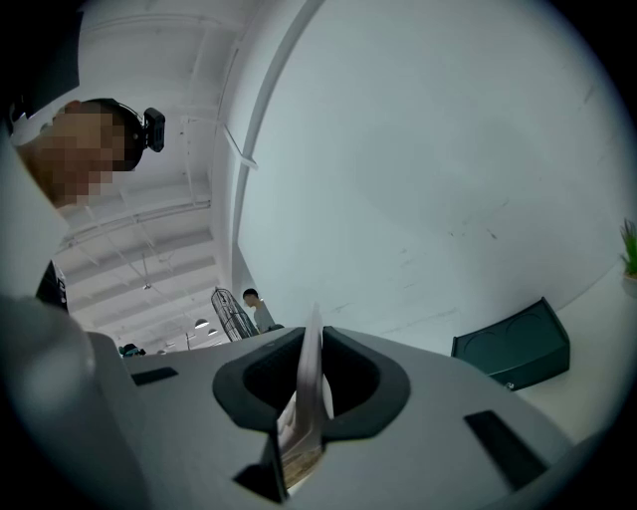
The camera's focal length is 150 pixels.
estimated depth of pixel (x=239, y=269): 232.8 cm
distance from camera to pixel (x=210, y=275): 487.5 cm
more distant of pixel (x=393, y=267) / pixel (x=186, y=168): pixel (x=186, y=168)
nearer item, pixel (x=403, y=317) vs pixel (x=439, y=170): pixel (x=439, y=170)
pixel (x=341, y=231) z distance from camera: 51.4 cm
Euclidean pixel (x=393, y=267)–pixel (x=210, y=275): 613.7 cm
